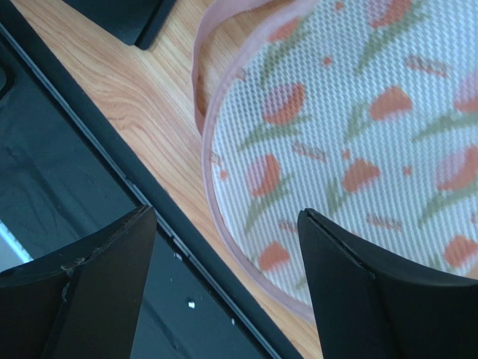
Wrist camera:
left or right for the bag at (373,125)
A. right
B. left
A

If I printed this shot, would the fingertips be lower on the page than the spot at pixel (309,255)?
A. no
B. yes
A

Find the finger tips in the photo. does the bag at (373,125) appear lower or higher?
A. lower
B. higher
B

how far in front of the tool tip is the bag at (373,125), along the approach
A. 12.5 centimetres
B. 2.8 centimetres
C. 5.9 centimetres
C

